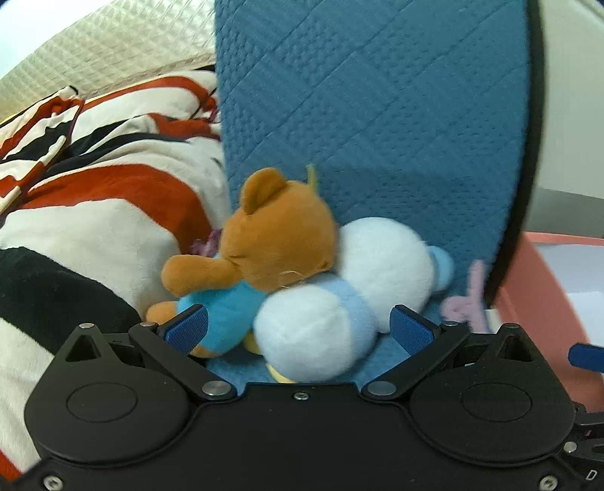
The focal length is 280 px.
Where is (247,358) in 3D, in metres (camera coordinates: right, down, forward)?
(-0.064, 0.132, 0.301)

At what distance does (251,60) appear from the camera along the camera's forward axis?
0.23 metres

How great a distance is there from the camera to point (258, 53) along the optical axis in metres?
0.23

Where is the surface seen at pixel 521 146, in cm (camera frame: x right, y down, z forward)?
(23.5, -10.5, 22.7)

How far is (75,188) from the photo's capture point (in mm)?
302

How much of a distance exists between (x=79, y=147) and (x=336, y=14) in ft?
1.94

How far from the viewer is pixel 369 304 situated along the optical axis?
0.26m

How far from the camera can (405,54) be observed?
0.22 meters

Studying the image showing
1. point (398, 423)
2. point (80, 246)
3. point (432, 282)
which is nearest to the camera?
point (398, 423)

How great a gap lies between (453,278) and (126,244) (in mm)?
395

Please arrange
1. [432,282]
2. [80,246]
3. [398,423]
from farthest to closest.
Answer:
[432,282] > [80,246] > [398,423]

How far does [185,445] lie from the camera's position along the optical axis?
42 mm

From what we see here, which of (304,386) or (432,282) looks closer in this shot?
(304,386)

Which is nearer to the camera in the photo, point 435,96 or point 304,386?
point 304,386

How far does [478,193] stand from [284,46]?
258mm

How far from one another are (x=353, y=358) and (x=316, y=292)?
0.07 metres

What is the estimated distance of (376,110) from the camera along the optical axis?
0.25 m

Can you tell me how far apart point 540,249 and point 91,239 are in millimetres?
532

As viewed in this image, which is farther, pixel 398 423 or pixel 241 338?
pixel 241 338

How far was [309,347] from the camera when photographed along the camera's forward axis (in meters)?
0.22

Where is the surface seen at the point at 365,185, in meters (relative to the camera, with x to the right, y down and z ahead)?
(0.066, -0.062, 0.296)

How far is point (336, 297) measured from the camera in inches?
9.91

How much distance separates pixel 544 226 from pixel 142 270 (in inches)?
34.04
